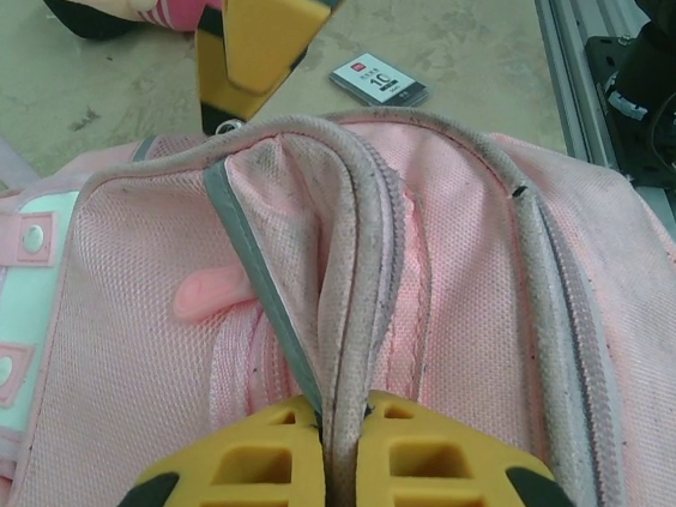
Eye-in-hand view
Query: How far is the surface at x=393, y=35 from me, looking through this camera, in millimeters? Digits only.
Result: 496
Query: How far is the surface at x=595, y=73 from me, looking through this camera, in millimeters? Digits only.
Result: 447
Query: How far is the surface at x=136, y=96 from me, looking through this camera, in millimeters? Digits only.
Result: 446
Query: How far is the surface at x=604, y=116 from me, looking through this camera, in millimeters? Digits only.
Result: 416
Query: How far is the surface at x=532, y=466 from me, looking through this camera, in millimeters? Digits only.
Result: 64
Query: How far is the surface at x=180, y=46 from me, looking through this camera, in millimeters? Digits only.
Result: 494
